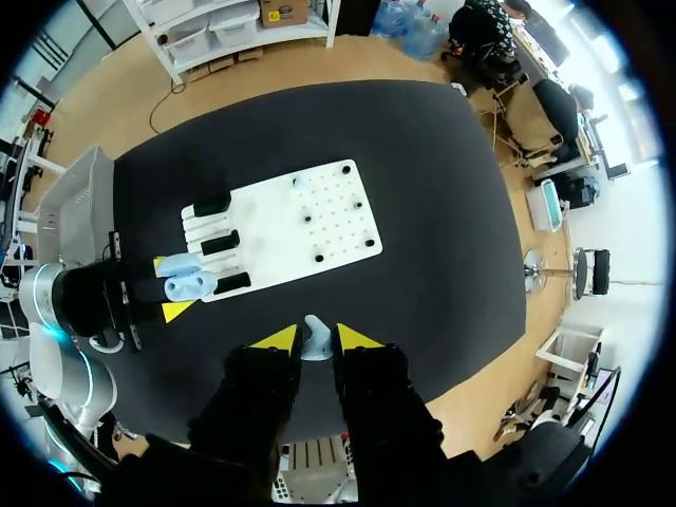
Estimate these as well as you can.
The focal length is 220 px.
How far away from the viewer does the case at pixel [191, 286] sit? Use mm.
172 millimeters

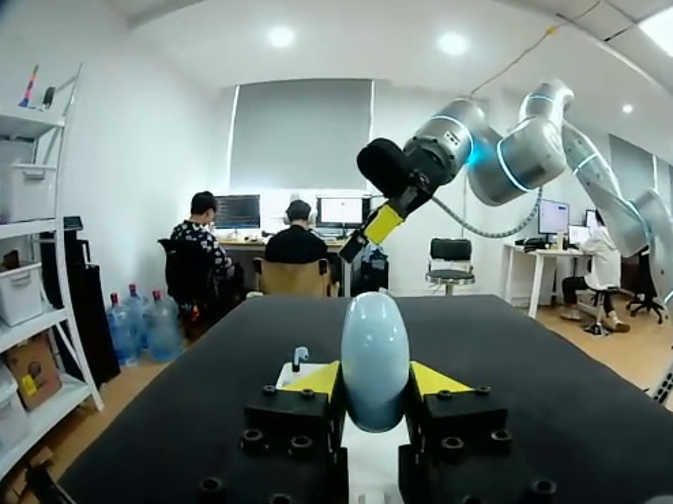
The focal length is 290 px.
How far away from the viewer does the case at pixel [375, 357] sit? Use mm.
97 millimeters

